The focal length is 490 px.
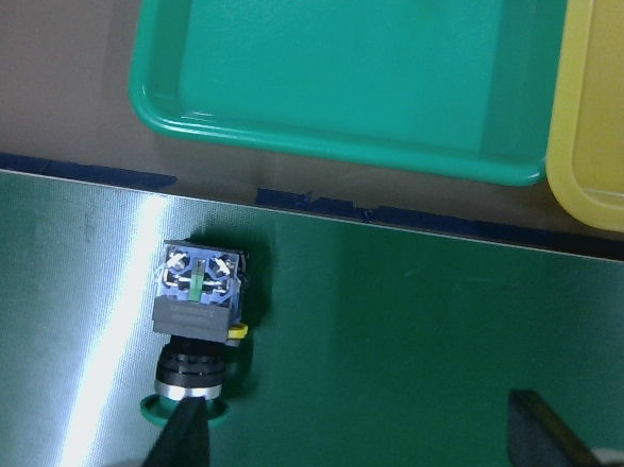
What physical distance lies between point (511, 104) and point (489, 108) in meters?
0.014

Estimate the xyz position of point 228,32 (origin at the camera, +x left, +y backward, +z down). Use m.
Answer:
(0.051, -0.300, -0.123)

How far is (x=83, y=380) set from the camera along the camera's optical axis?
9.23 inches

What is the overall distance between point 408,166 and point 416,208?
0.034 meters

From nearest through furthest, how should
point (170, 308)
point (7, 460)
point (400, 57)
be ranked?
point (170, 308), point (7, 460), point (400, 57)

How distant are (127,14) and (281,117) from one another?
116 millimetres

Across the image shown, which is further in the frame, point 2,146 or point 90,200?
point 2,146

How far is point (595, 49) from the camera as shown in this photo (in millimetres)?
293

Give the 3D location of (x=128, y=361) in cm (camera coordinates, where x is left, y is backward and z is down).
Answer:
(8.6, -23.4, 6.0)

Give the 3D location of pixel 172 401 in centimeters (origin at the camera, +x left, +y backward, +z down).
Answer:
(5.9, -21.3, 7.2)

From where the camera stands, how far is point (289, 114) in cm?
29.9

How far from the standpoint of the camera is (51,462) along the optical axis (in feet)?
0.767

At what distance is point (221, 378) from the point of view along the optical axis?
0.217 m

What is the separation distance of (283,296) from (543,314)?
0.121 meters

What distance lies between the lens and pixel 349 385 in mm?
230

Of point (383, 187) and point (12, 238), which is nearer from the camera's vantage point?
point (12, 238)

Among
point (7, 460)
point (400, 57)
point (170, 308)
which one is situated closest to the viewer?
point (170, 308)

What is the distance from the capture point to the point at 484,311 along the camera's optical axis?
229 millimetres

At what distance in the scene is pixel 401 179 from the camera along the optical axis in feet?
0.979

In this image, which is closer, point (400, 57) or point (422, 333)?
point (422, 333)

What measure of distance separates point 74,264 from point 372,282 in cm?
14.0

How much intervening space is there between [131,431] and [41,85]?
8.49 inches

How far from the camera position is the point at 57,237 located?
235 mm
